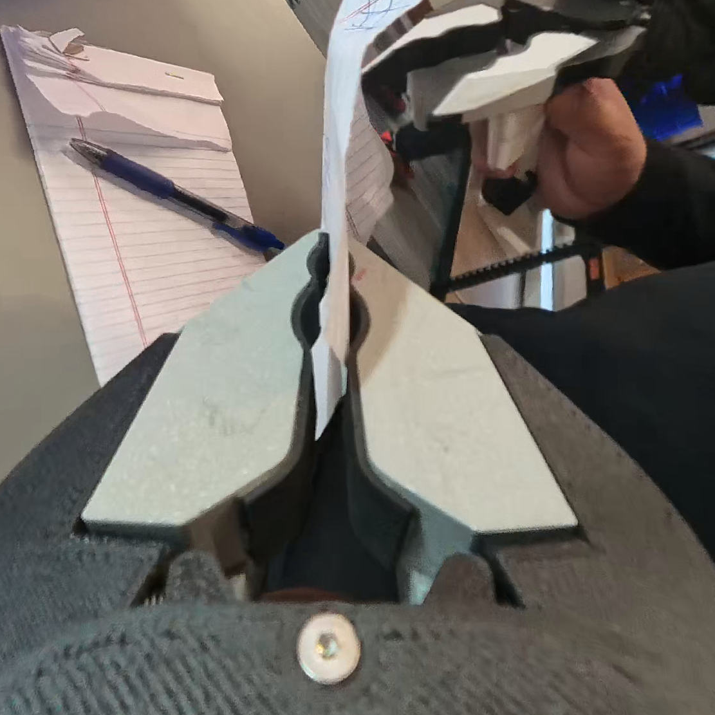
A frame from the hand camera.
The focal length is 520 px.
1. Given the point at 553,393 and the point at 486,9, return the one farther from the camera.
point at 486,9
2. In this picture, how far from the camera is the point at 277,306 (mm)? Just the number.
101
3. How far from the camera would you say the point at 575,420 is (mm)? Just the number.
82
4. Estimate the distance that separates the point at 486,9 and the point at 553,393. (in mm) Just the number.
270
